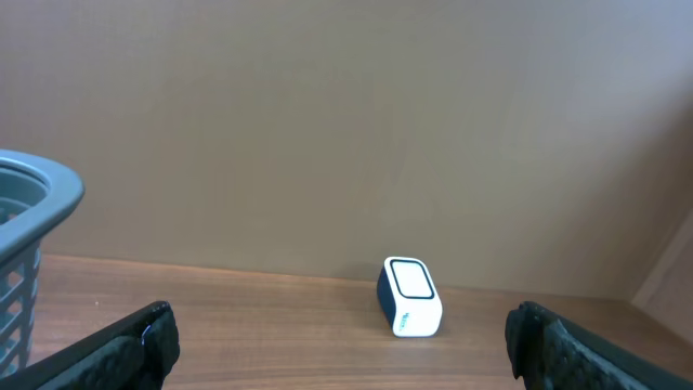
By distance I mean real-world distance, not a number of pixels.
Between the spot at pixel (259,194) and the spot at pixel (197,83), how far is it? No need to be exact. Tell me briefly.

It comes to 20 centimeters.

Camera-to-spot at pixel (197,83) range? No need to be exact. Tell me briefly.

Around 51 centimeters.

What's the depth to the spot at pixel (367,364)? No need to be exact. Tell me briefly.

About 52 centimeters from the camera.

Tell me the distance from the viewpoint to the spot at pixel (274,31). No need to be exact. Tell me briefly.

Estimated at 51 centimeters.

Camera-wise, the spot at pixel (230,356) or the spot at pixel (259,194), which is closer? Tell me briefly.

Looks like the spot at pixel (230,356).

